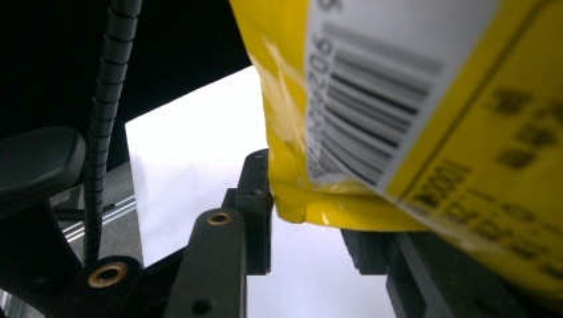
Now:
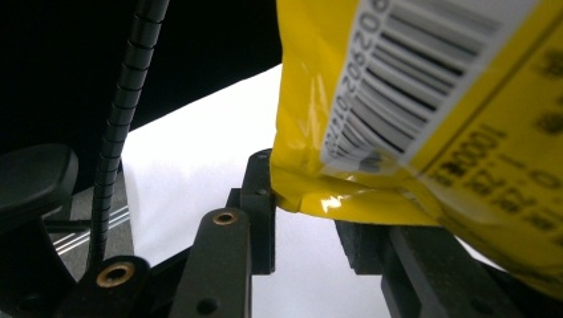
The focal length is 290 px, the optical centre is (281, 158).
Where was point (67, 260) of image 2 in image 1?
[75, 248]
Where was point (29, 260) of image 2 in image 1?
[35, 242]
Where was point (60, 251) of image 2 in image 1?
[69, 238]
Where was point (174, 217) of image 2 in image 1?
[179, 206]
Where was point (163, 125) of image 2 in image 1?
[172, 114]
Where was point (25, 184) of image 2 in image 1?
[33, 166]
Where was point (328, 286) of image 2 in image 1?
[333, 282]
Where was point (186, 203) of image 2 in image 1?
[191, 192]
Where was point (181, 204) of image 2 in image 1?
[186, 193]
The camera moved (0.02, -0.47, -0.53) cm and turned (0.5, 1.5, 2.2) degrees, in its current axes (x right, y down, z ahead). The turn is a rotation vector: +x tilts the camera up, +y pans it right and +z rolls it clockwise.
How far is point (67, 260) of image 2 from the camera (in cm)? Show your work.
In image 1: (75, 248)
Lens distortion: small
Corrected for the turn = (75, 248) rotated by (-0.5, -1.5, -2.2) degrees = (67, 261)
Parallax in y = 261 - 260 = 1 px, too small to triangulate
Depth by eye ≈ 114.4 cm
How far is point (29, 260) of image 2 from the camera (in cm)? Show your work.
In image 1: (35, 242)
Lens distortion: small
Corrected for the turn = (35, 242) rotated by (-0.5, -1.5, -2.2) degrees = (25, 256)
Parallax in x = 25 - 29 = -4 px, too small to triangulate
Depth by eye ≈ 25.7 cm
